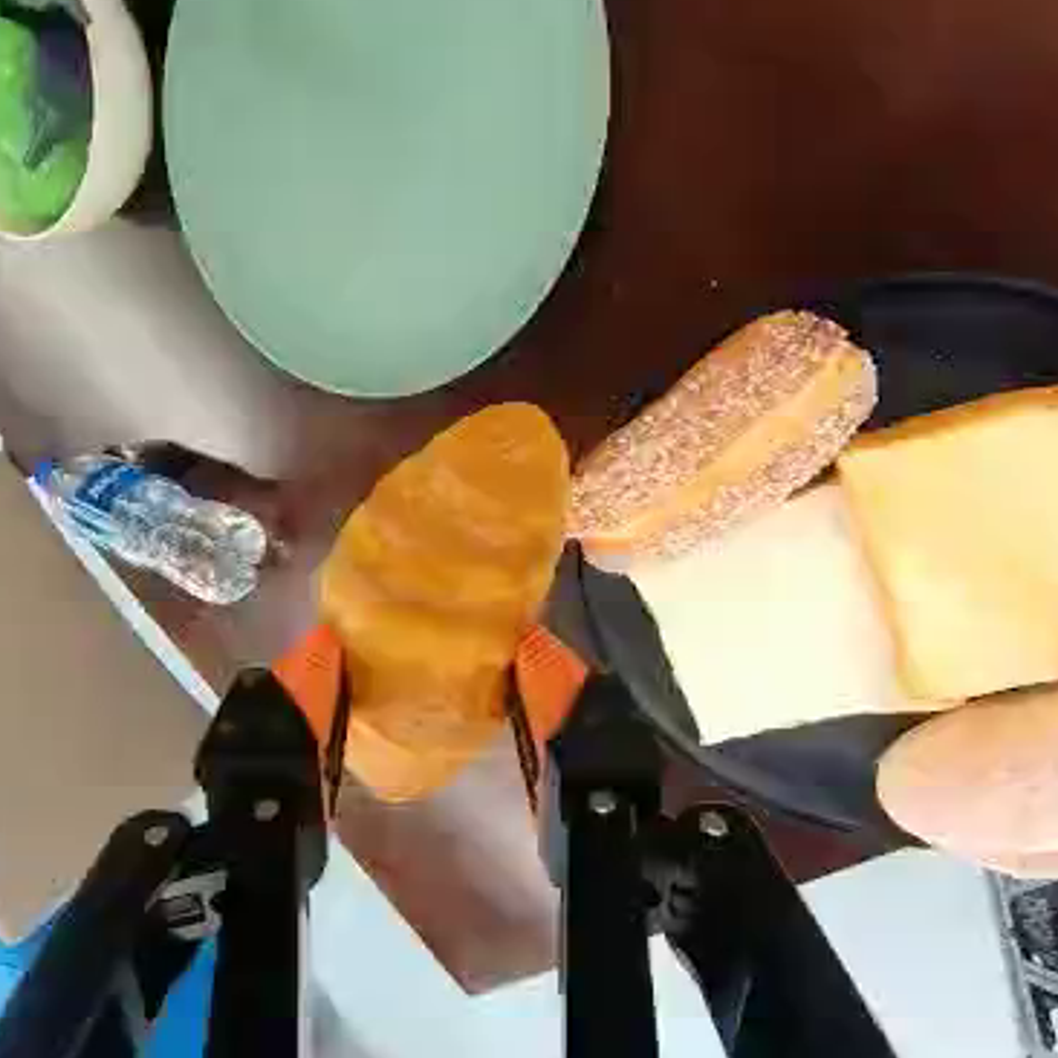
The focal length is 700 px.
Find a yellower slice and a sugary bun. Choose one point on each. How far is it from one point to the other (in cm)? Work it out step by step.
Yellower slice: pixel (1053, 527), depth ~ 24.7 cm
Sugary bun: pixel (735, 429), depth ~ 25.8 cm
Difference across the image ~ 11.5 cm
Depth difference = 25.8 - 24.7 = 1.1 cm
Total distance = sqrt(difference across the image**2 + depth difference**2) = sqrt(11.5**2 + 1.1**2) = 11.6 cm
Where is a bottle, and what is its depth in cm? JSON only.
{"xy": [154, 527], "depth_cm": 45.5}
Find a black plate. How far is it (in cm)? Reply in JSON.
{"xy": [949, 313], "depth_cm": 26.4}
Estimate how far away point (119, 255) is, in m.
0.46
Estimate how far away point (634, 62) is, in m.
0.29
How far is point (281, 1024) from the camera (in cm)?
9.5
